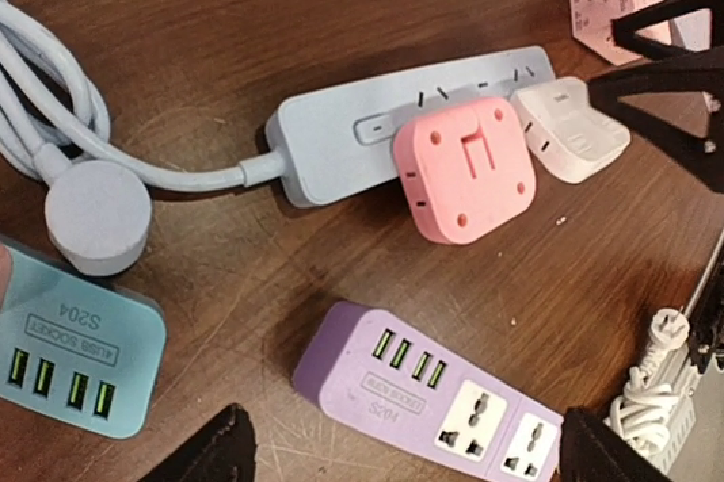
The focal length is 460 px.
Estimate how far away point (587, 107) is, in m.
0.22
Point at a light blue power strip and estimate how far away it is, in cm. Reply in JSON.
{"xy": [72, 347], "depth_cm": 11.4}
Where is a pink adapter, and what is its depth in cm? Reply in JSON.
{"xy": [464, 164], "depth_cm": 19.1}
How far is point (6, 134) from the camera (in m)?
0.12
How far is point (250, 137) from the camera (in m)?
0.19
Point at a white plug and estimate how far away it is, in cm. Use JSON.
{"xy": [575, 140], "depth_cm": 20.9}
